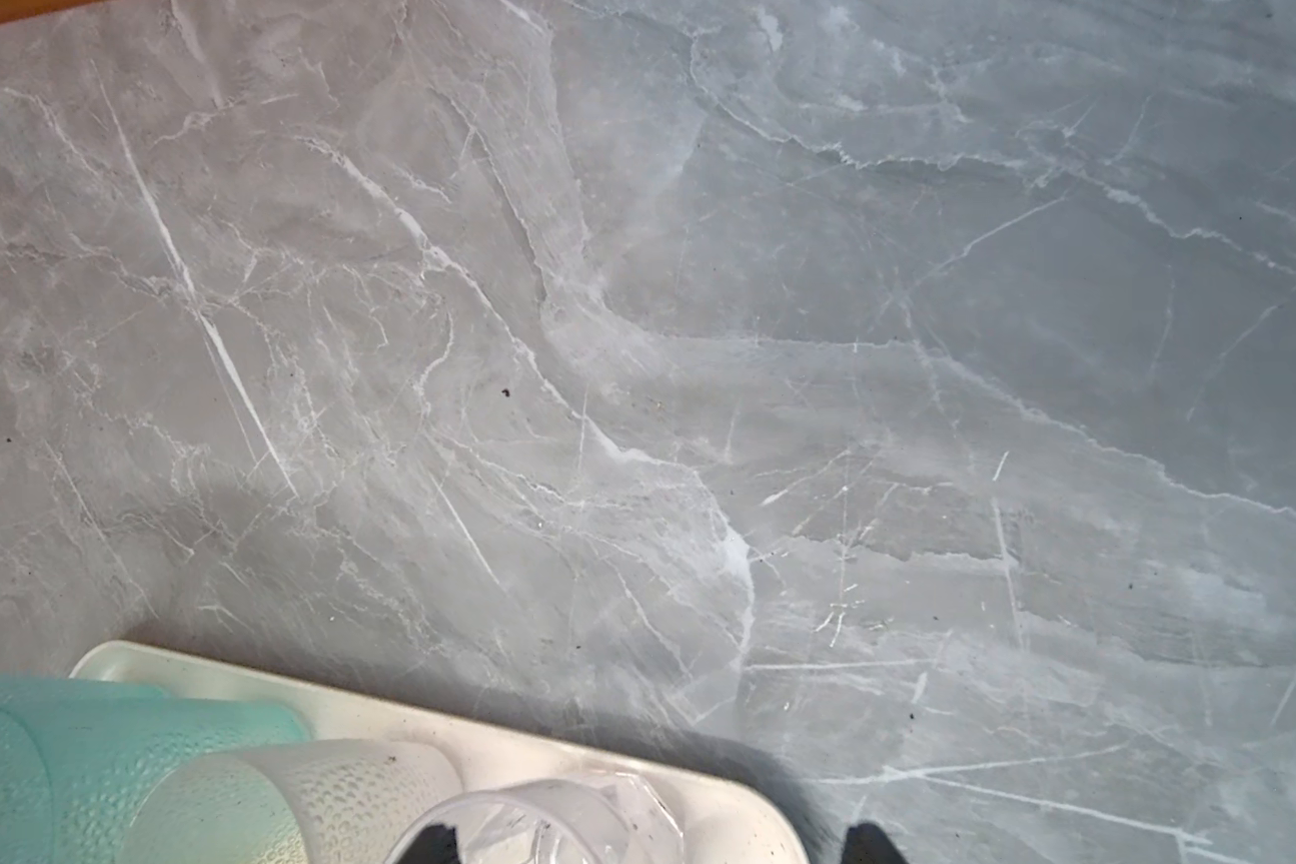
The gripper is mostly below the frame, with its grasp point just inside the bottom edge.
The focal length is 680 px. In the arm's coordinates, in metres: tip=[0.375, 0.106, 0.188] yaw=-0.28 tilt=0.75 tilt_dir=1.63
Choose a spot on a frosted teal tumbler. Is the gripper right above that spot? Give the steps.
Frosted teal tumbler: pixel (26, 784)
Going straight down, the gripper lands at: (789, 724)
Gap right in the image ~ -0.217 m
Gap up in the image ~ -0.011 m
Image right, in the arm's axes = (cos(yaw), sin(yaw)) = (cos(-0.28), sin(-0.28)) = (0.961, -0.276)
Image up, in the arm's axes = (-sin(yaw), cos(yaw)) = (0.276, 0.961)
Move = gap right * image right + gap up * image up = -0.217 * (0.961, -0.276) + (-0.011) * (0.276, 0.961) = (-0.212, 0.049) m
New position = tip + move = (0.375, 0.106) + (-0.212, 0.049) = (0.163, 0.155) m
Length of the move = sqrt((-0.212)**2 + 0.049**2) = 0.218 m
Lined up (within 0.02 m)? 0.218 >= 0.02, so no
